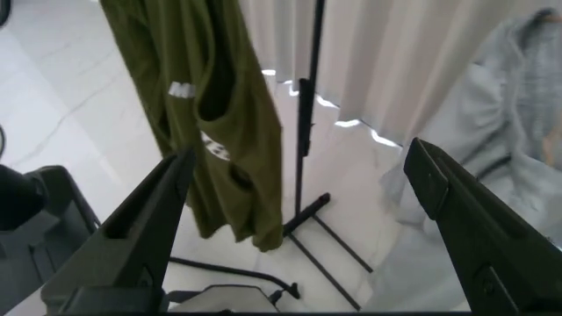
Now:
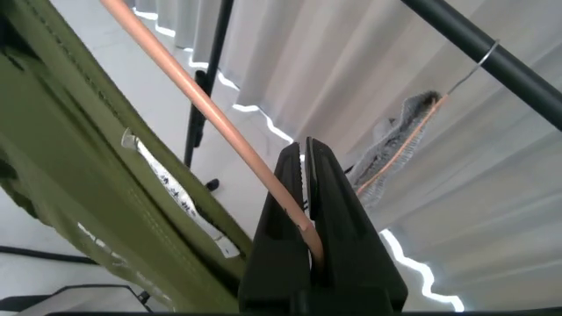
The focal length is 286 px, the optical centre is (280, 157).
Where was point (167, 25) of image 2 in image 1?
[269, 67]
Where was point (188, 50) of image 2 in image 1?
[287, 82]
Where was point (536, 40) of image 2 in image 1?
out of view
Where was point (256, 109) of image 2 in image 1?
[358, 122]
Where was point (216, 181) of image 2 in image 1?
[327, 194]
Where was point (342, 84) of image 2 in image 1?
[450, 74]
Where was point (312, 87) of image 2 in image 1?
[414, 87]
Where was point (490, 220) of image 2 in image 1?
out of view
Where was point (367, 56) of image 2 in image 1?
[474, 35]
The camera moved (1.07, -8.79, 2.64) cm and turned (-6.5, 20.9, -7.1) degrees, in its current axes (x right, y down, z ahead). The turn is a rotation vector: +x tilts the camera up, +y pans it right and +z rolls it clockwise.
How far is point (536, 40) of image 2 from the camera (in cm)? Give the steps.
Same point in image 1: out of view, so can't triangulate
Estimated depth ≈ 70.6 cm
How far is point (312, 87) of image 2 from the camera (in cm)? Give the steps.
Same point in image 1: (414, 87)
Lens distortion: small
Corrected for the turn = (414, 87) rotated by (6.5, -20.9, 7.1) degrees = (312, 70)
Parallax in y = 70 - 87 = -17 px
Pixels from centre = 70 - 157 = -87 px
Depth = (focal length * move down - pixels from centre * move ahead) / parallax = (286 * (-8.79) - (-87) * 2.64) / (-17) = (-2513.94 - (-229.68)) / (-17) = -2284.26 / (-17) = 134.4 cm
